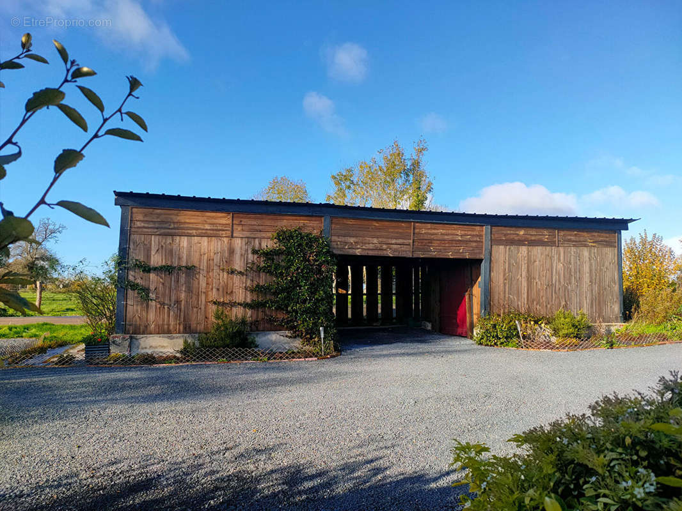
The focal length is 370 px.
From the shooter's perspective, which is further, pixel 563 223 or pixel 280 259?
pixel 563 223

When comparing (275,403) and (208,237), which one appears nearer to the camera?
(275,403)

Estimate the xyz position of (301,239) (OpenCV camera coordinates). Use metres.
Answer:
(-0.94, -0.39, 8.90)

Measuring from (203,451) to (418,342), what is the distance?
8.02 meters

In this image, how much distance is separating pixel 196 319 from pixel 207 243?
5.68 feet

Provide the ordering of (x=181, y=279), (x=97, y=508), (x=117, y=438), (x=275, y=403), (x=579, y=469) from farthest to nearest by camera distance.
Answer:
(x=181, y=279) > (x=275, y=403) > (x=117, y=438) > (x=97, y=508) > (x=579, y=469)

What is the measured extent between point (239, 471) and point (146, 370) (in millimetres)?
4751

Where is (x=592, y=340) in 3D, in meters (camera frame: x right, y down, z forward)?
(6.66, 2.26, 9.90)

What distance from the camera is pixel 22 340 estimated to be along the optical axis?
10070 millimetres

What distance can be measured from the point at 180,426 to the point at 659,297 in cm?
1390

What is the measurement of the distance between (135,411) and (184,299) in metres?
3.87

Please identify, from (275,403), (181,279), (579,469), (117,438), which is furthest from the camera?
(181,279)

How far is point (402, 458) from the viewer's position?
343cm

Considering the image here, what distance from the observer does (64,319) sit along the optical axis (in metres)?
15.9

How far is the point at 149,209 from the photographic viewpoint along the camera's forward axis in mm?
8305

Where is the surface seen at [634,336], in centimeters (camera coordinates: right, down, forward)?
(809, 223, 1031)

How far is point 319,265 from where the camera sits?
352 inches

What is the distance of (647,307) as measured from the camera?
11.5 meters

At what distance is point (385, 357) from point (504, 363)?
2495 millimetres

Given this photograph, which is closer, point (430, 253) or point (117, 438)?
point (117, 438)

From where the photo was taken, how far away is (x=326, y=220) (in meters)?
9.24

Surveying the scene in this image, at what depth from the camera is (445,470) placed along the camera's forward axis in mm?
3211

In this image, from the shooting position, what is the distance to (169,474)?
312cm
